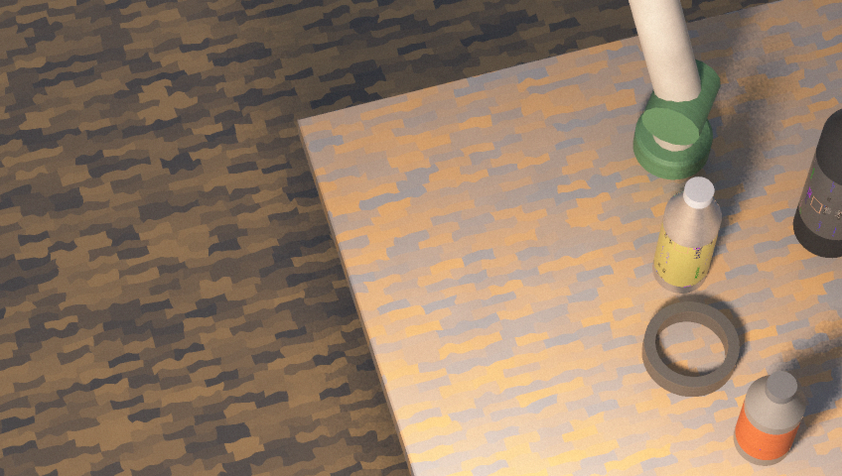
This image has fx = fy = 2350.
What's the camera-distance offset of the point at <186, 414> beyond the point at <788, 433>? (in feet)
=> Around 2.5 ft.
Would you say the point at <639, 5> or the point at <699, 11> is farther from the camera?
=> The point at <699, 11>.
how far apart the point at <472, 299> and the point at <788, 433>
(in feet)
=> Around 1.2 ft.
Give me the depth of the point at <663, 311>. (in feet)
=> Around 8.1 ft.
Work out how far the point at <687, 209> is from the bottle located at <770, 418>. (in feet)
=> Around 0.7 ft.
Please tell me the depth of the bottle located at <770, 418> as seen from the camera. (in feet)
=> Around 7.6 ft.
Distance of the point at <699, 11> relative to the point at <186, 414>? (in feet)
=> Around 3.2 ft.
